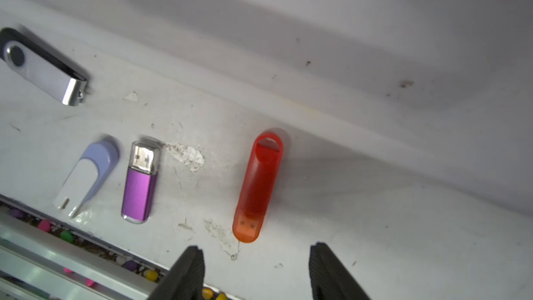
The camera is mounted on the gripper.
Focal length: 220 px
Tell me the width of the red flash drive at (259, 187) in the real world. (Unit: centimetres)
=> 1.8
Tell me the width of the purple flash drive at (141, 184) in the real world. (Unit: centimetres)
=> 1.8
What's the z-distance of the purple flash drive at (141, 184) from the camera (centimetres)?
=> 13.6
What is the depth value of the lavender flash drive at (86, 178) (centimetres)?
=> 13.8
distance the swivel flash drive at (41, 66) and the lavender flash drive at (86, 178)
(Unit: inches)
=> 2.6
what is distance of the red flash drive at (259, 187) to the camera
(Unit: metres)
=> 0.124
